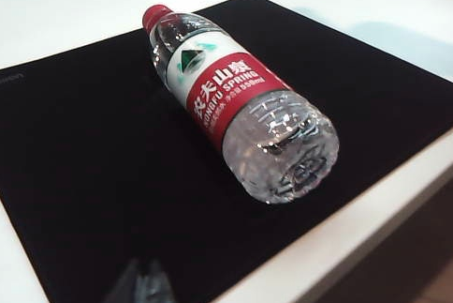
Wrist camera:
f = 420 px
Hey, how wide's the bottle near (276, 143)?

2.3 inches.

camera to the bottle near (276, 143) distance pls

9.2 inches.

